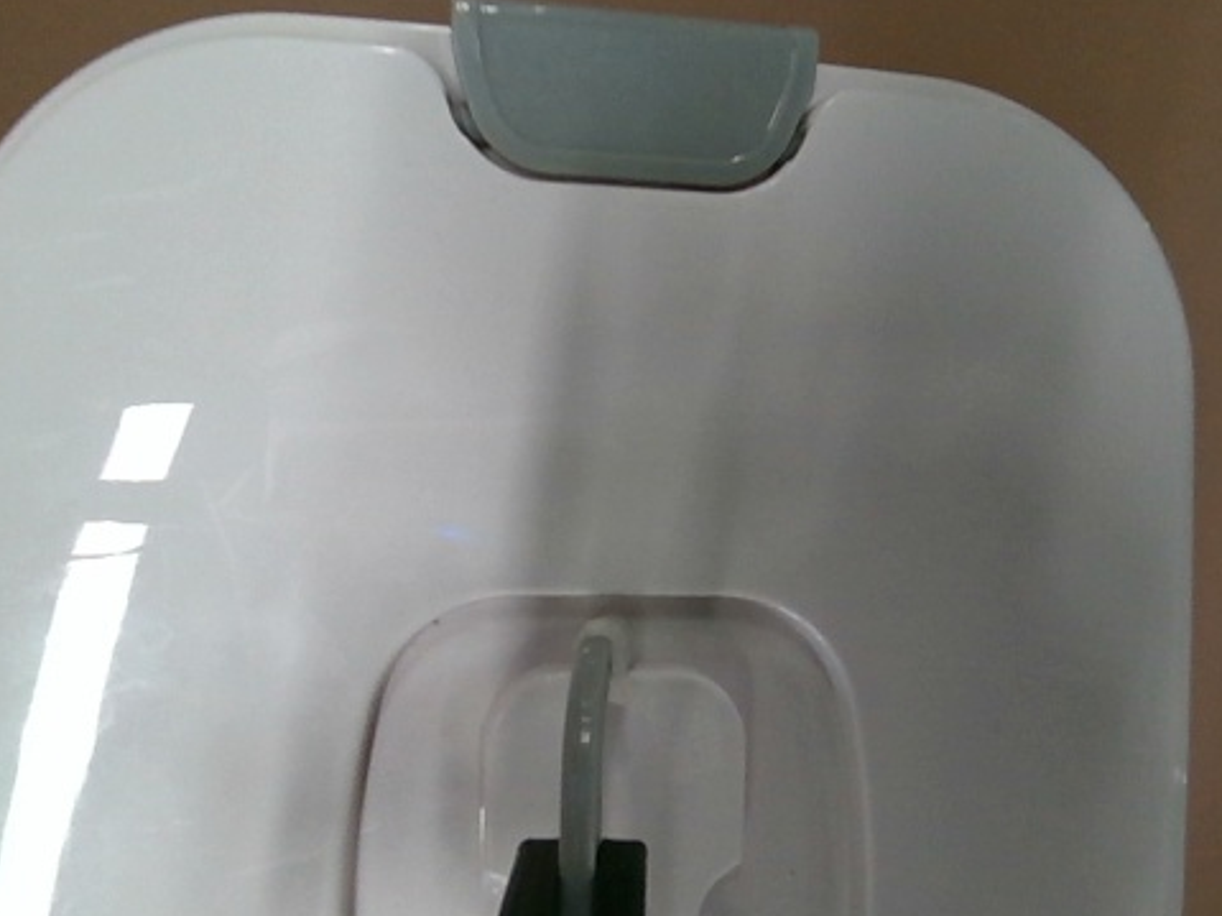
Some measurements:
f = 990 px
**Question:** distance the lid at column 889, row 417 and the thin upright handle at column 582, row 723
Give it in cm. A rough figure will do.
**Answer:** 9 centimetres

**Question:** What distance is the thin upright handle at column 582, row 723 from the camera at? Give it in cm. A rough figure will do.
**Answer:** 18 centimetres

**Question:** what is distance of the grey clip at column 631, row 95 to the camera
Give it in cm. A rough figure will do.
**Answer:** 18 centimetres

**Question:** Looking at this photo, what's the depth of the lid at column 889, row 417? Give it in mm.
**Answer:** 199 millimetres

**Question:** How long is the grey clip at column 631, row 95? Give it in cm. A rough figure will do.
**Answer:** 6 centimetres

